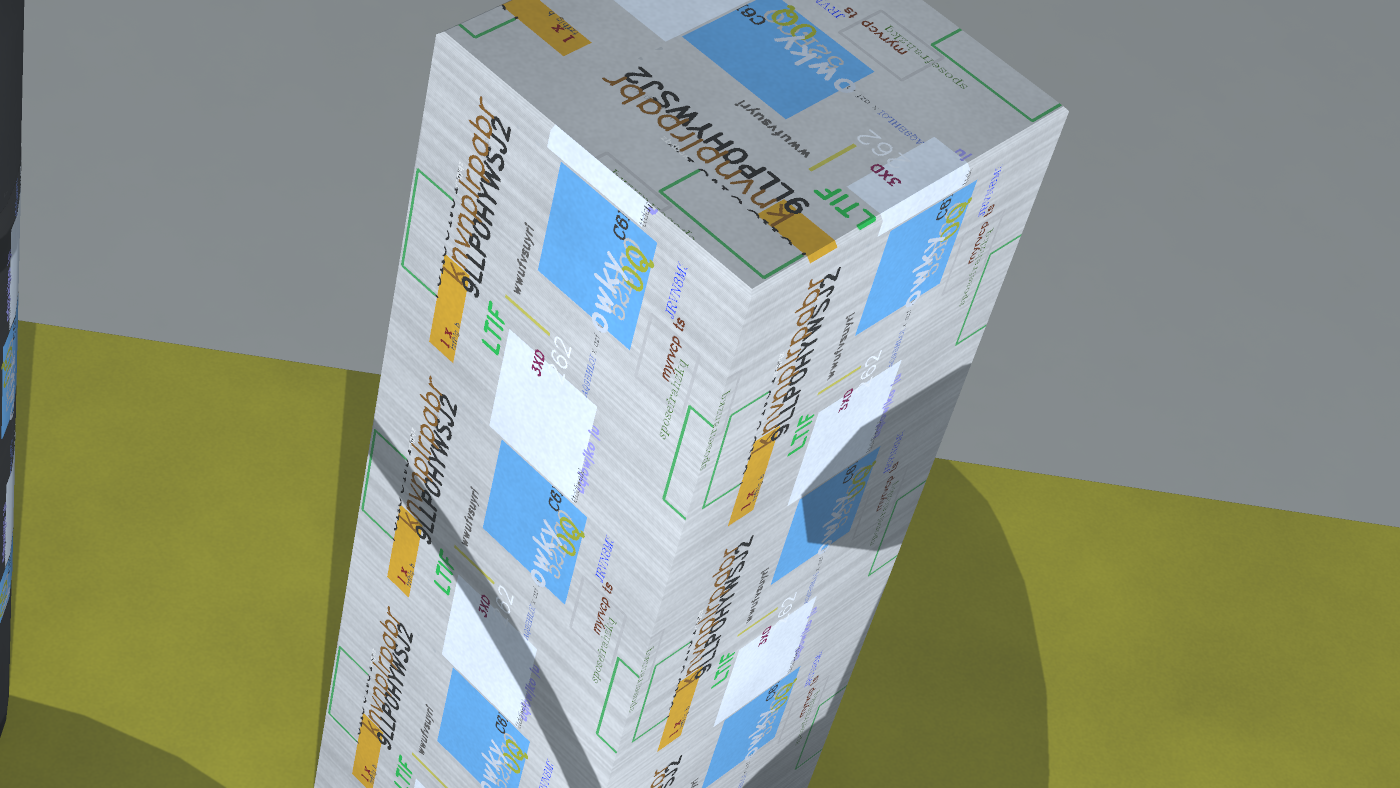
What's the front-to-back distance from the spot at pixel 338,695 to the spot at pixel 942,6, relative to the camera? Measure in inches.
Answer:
55.0 inches
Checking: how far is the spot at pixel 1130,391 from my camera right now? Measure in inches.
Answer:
66.5 inches
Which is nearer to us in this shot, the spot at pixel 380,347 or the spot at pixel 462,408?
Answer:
the spot at pixel 462,408
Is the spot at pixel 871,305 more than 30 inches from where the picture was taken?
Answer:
nope
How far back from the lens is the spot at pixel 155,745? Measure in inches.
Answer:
21.8 inches
